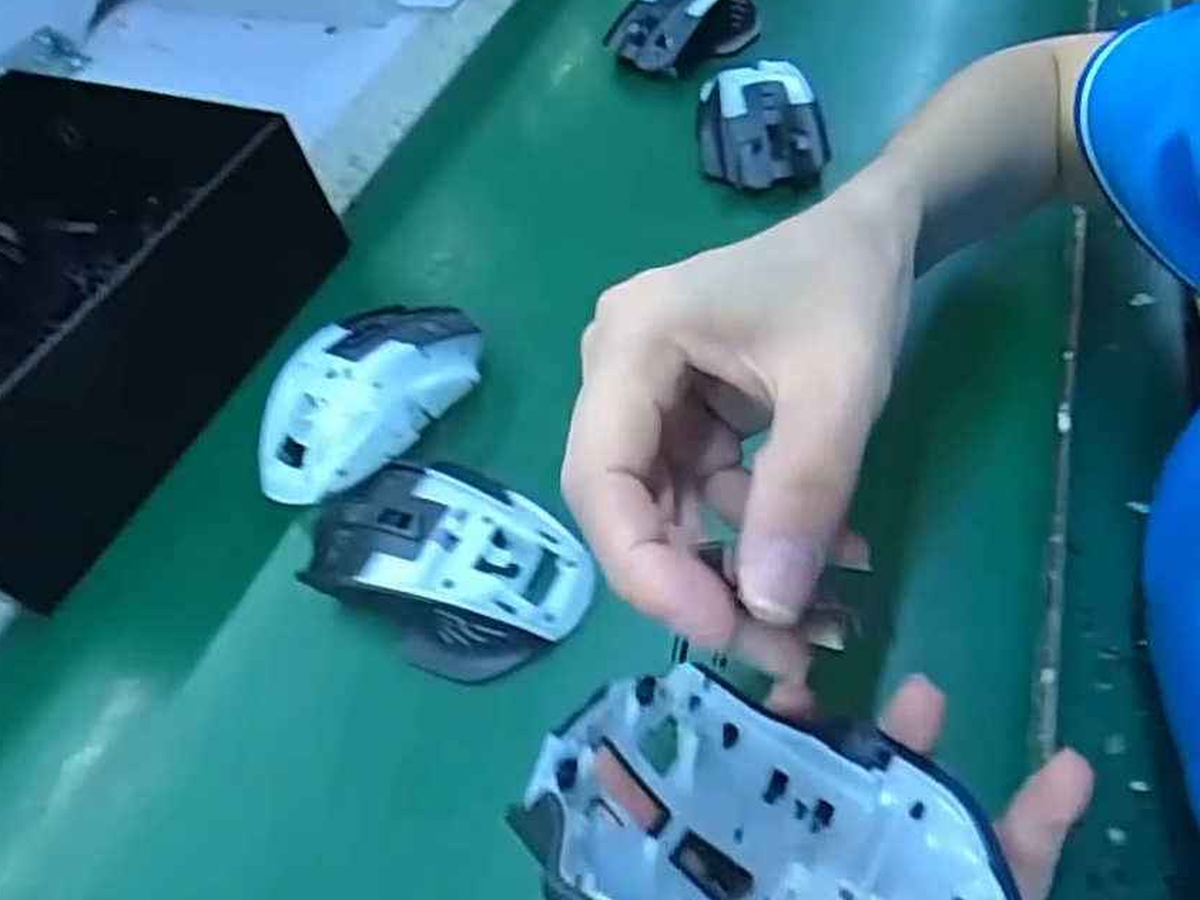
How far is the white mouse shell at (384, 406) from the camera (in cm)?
39.8
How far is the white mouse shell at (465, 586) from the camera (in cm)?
35.0
